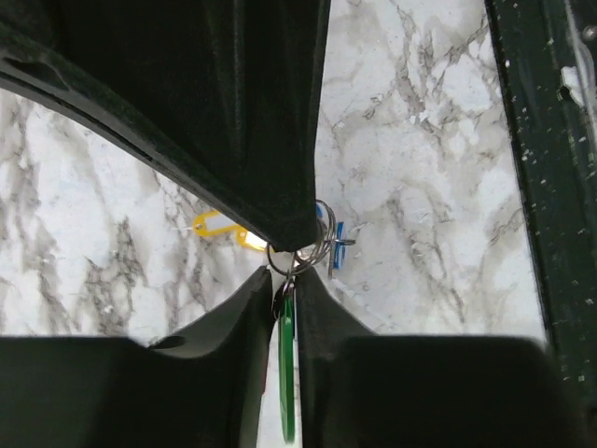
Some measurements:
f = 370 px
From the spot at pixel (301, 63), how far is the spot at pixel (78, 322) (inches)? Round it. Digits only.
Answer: 15
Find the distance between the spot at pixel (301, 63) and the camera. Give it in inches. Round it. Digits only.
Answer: 4
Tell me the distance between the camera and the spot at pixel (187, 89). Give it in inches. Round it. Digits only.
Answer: 3
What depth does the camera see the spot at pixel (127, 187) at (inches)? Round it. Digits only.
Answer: 15
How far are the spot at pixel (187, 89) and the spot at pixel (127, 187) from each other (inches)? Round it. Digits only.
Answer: 13
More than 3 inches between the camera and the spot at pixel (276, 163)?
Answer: yes
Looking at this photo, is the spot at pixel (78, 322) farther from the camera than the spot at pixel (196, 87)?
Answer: yes
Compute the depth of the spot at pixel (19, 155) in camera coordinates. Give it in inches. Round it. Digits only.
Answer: 15
